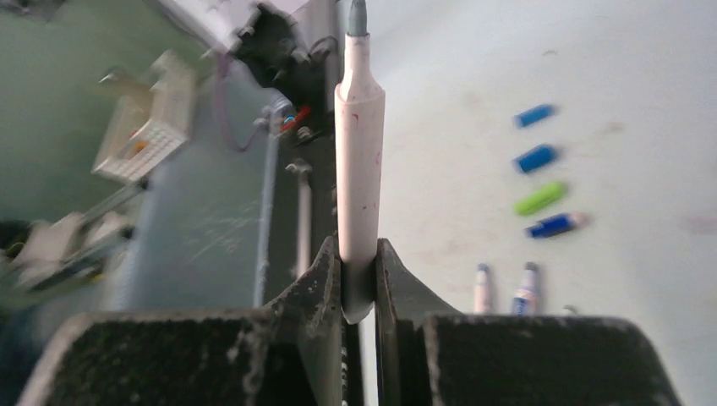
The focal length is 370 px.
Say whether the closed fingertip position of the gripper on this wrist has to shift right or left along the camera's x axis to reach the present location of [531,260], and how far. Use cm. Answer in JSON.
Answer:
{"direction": "right", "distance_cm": 14.0}

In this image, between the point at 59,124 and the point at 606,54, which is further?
the point at 59,124

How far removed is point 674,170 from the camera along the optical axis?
0.883ft

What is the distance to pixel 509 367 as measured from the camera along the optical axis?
0.03 metres

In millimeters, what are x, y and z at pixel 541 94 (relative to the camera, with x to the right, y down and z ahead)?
(180, -109, 361)

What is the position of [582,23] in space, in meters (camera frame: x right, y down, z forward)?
(0.227, -0.186, 0.371)

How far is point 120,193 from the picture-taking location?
0.84 metres

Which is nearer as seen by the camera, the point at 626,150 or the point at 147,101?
the point at 626,150

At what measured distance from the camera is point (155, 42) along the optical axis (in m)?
1.38

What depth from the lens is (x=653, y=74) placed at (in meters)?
0.31

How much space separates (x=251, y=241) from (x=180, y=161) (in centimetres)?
37.4

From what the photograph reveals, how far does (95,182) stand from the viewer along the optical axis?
1547 millimetres

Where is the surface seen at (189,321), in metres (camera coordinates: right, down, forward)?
(-0.017, 0.011, 0.035)

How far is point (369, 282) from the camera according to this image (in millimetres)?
120

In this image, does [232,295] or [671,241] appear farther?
[232,295]

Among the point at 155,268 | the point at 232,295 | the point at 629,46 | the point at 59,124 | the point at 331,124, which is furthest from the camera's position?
the point at 59,124

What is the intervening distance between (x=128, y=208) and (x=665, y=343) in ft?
3.02

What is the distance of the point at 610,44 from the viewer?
13.51 inches

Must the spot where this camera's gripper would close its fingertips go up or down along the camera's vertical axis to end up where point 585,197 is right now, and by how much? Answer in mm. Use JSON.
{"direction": "up", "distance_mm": 23}

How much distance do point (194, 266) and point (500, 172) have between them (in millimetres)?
459

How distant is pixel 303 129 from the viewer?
1.793 feet

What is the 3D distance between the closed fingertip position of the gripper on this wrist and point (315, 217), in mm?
316

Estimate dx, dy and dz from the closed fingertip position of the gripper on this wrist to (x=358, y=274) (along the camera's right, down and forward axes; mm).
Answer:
(0, 5, -32)

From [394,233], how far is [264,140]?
330 mm

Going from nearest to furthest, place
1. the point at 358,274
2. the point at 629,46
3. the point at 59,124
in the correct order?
1. the point at 358,274
2. the point at 629,46
3. the point at 59,124

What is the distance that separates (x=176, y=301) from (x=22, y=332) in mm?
615

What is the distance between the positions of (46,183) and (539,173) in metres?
1.87
